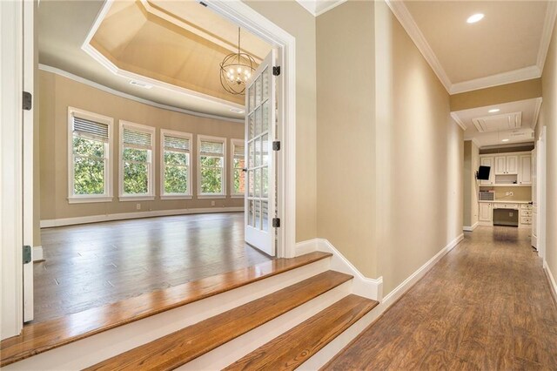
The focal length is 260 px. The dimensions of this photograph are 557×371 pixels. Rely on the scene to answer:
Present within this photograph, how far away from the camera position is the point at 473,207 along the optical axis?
25.4 feet

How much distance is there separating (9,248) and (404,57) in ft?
12.1

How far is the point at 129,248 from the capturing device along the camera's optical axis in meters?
3.17

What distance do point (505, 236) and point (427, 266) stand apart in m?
4.48

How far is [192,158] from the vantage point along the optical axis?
7.71m

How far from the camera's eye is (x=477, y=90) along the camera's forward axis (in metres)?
4.70

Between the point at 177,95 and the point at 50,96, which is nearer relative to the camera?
the point at 50,96

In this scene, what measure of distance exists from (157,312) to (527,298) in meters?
3.69

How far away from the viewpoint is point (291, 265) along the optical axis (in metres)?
2.32

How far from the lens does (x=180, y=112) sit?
24.4 ft

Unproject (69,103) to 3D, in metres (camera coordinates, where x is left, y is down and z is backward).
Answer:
(4.23, -1.66, -5.26)

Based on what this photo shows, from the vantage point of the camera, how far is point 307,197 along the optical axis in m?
2.79

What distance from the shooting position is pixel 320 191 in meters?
2.83

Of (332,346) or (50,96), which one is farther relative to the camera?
(50,96)

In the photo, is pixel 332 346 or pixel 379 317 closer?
pixel 332 346

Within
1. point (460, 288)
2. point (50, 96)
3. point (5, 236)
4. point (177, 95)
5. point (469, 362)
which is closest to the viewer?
point (5, 236)

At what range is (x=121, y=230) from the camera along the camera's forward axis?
4.65 metres

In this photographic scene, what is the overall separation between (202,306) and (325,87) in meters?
2.34

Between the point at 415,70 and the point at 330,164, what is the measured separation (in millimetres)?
1860

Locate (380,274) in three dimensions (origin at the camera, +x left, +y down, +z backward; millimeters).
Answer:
(-961, 839, -2447)

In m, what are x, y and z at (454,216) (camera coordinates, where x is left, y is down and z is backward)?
(-3.65, 0.64, -5.40)

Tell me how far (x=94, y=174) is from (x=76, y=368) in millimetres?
5666

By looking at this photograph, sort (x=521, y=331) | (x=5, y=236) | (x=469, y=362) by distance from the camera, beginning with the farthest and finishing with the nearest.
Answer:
(x=521, y=331) > (x=469, y=362) > (x=5, y=236)
